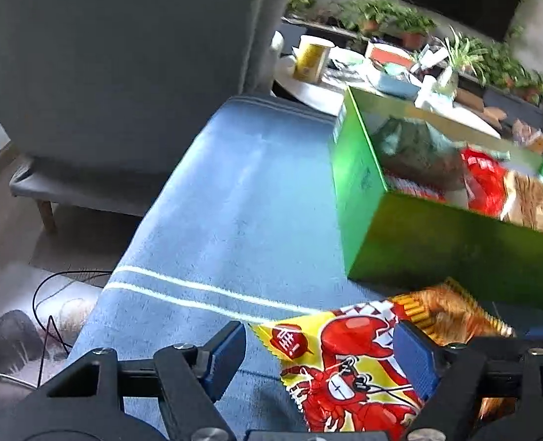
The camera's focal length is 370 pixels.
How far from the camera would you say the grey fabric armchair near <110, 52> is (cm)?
46.3 centimeters.
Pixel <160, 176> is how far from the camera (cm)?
75.3 centimeters.
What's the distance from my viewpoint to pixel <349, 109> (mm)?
316 millimeters.
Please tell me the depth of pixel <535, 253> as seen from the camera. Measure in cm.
20.4 centimeters.
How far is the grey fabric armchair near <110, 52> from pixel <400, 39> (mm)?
2216 millimeters.
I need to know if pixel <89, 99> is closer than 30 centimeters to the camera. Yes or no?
No.
